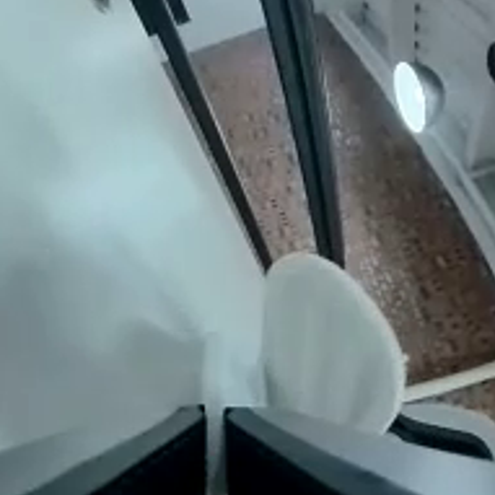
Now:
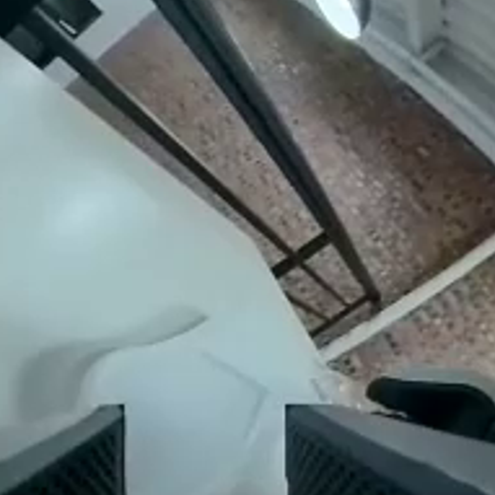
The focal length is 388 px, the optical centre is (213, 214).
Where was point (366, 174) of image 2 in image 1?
[380, 264]
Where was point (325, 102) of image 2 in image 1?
[365, 181]
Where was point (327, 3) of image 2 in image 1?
[402, 90]
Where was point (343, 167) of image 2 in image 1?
[361, 248]
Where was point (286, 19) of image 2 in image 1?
[356, 91]
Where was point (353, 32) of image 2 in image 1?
[417, 126]
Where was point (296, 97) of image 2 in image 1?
[340, 167]
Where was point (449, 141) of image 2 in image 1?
[469, 261]
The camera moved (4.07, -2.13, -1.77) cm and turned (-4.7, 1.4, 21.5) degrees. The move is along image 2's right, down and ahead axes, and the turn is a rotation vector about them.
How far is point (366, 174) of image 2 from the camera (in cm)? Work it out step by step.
In image 1: (380, 264)
Lens distortion: too large to triangulate
Depth by eye: about 331.9 cm
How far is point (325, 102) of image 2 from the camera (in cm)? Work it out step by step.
In image 1: (365, 181)
Lens distortion: too large to triangulate
Depth by eye: about 382.9 cm
